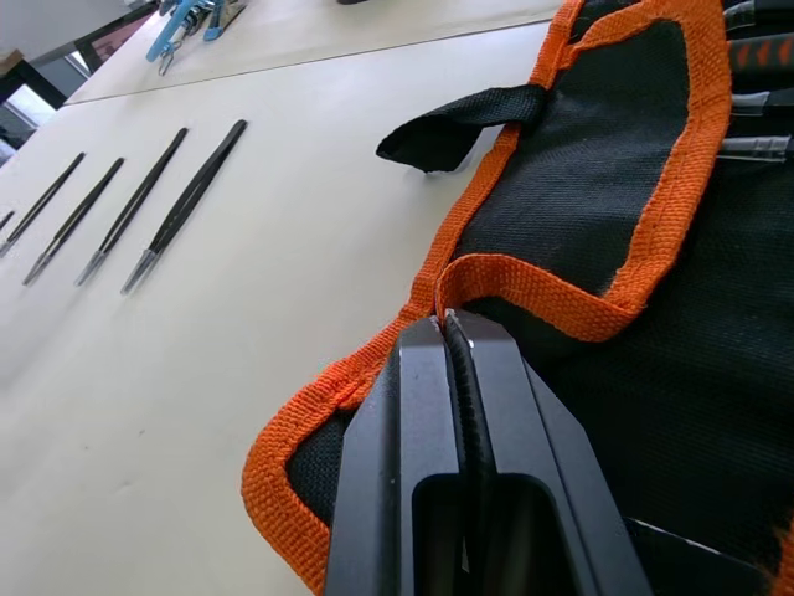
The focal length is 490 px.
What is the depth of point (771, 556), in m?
0.069
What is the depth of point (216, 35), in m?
0.425
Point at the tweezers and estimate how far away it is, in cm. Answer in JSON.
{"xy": [125, 217], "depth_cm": 28.7}
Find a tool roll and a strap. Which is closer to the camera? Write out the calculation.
Tool roll: pixel (629, 253), depth ≈ 9.9 cm
Strap: pixel (431, 143), depth ≈ 15.8 cm
Depths: 9.9 < 15.8
Answer: tool roll
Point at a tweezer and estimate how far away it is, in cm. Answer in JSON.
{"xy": [191, 195], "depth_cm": 25.8}
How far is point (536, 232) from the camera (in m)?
0.116
